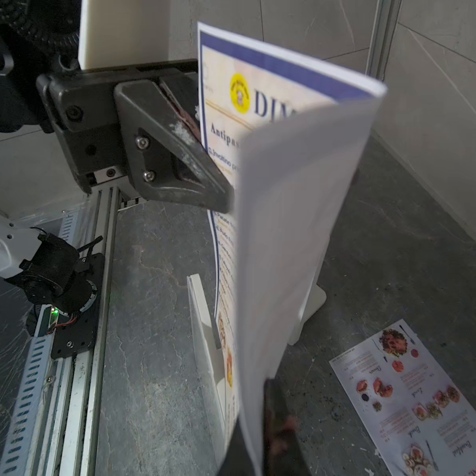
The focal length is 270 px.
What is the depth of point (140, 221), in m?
0.633
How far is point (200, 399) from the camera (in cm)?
39.9
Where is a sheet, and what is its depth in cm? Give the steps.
Pixel: (430, 435)
Edge pixels: (380, 452), (459, 390)
Size in the image = sqrt((459 - 380)^2 + (452 - 390)^2) = 100 px
True size ≈ 13.8 cm
Distance from the camera = focal length * true size / size in the image = 270 * 13.8 / 100 = 37.3 cm
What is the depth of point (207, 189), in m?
0.140
